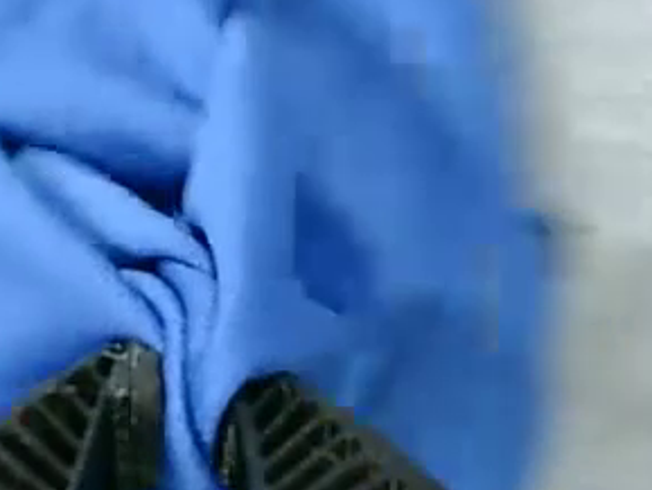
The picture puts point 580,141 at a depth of 12.3 inches.
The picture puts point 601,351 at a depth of 11.9 inches.
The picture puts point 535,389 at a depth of 11.7 inches.
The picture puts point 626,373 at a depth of 11.9 inches.
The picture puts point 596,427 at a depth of 11.8 inches.
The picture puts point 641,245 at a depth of 12.2 inches.
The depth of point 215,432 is 4.9 inches.
